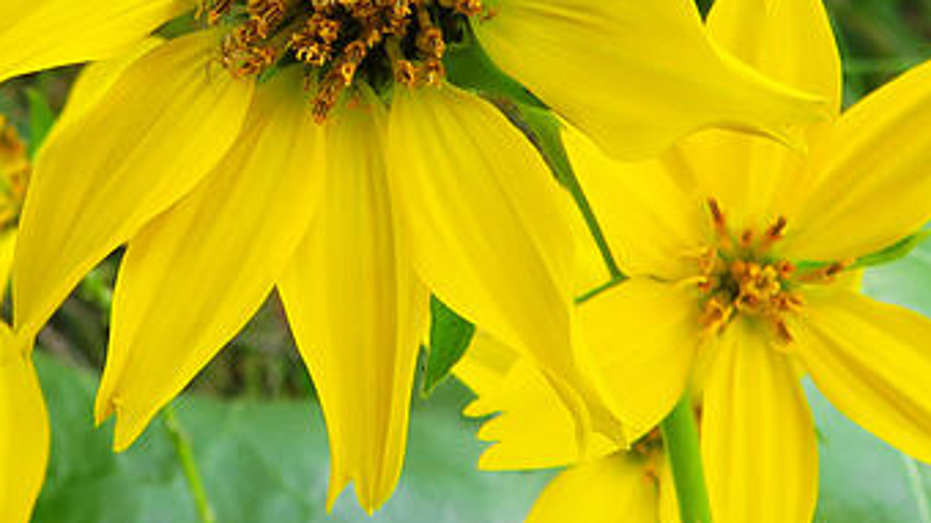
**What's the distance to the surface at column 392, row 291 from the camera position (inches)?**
8.0

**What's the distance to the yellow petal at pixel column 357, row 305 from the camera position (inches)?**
8.0

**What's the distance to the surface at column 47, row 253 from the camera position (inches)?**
8.1

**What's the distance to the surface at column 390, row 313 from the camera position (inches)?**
8.0

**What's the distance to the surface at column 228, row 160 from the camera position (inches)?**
8.2

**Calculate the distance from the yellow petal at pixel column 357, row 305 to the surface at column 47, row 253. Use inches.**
0.9

